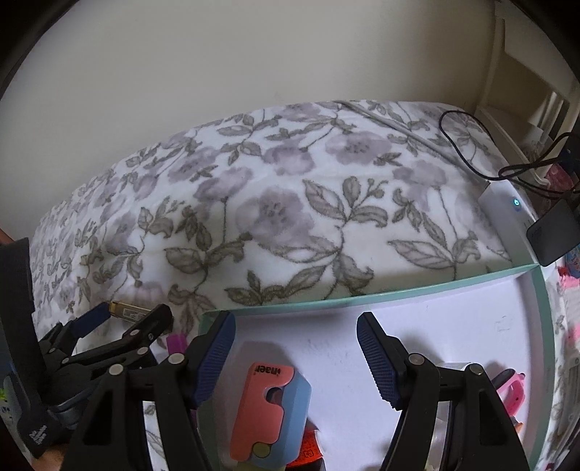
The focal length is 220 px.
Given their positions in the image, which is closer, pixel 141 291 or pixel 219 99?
pixel 141 291

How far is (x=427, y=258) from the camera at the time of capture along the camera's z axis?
164 millimetres

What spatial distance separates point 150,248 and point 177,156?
154mm

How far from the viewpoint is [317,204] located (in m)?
0.199

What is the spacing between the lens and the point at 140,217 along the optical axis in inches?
9.29

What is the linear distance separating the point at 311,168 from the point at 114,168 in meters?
0.412

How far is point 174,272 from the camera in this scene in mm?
192

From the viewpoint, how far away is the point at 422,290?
128 millimetres

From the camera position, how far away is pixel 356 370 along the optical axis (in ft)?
0.448

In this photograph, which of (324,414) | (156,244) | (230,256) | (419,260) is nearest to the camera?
(324,414)

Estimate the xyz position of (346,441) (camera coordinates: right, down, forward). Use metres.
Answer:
(0.037, 0.132, 0.114)

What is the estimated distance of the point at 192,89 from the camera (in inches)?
10.29

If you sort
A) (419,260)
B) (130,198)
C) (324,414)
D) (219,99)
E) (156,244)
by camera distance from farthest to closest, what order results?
(219,99) → (130,198) → (156,244) → (419,260) → (324,414)

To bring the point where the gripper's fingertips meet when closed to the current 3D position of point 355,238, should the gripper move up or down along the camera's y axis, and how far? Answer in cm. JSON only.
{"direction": "up", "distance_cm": 5.1}

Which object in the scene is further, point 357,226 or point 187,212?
point 187,212

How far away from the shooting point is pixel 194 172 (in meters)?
0.250

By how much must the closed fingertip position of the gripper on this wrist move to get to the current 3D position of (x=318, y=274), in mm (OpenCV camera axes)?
(18, -22, 44)

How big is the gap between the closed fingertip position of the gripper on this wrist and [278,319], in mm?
34

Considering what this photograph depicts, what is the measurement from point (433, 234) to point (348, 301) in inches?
4.29

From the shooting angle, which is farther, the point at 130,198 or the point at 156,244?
the point at 130,198

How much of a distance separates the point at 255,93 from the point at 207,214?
231 millimetres

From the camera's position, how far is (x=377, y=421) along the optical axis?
11.7cm

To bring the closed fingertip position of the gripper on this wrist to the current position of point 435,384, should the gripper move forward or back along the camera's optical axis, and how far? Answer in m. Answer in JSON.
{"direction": "back", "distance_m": 0.078}

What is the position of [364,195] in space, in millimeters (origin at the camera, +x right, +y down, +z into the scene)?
(65, -56, 196)

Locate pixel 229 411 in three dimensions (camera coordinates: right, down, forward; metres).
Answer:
(-0.049, 0.119, 0.135)

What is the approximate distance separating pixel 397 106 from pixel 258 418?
40.3cm

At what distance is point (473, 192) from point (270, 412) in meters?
0.278
